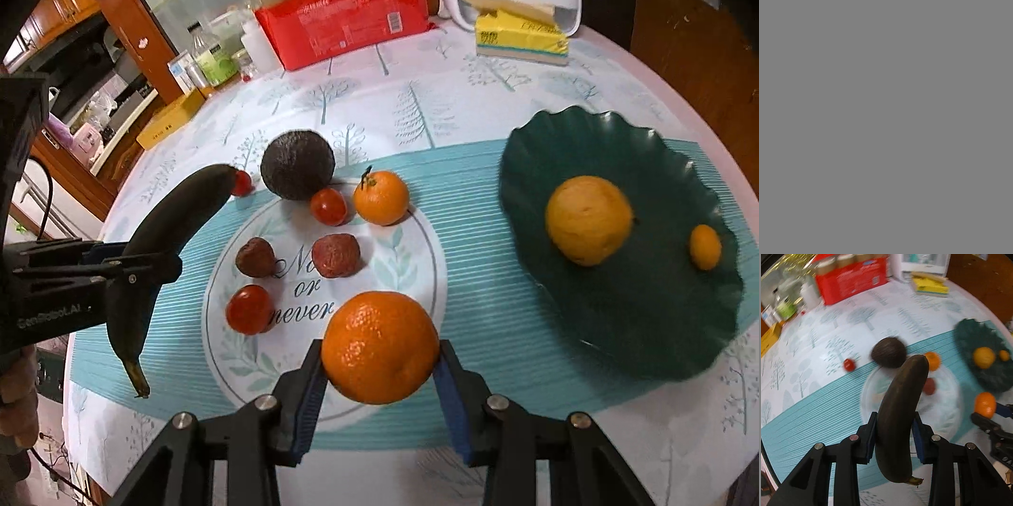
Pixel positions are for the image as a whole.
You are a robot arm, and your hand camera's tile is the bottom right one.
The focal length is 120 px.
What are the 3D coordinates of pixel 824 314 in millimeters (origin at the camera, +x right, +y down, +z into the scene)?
(-222, -233, 334)

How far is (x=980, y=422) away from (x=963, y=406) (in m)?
0.090

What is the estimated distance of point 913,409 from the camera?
9.8 cm

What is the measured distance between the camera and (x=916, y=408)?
207 millimetres

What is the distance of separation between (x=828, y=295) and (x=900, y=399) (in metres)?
0.440

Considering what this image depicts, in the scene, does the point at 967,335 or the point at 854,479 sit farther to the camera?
the point at 967,335

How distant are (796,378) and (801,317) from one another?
30.4 centimetres

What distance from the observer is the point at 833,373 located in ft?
0.794

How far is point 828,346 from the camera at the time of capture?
272mm

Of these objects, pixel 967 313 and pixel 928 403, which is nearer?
pixel 928 403

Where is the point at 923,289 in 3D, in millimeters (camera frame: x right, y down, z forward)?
(125, -333, 326)

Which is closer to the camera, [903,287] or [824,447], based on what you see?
[824,447]

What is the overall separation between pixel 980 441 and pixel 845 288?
598 millimetres

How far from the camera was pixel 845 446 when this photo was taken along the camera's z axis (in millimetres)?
66

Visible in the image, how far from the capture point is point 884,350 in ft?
0.645

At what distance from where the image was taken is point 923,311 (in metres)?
0.311

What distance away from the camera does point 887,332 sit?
0.912ft
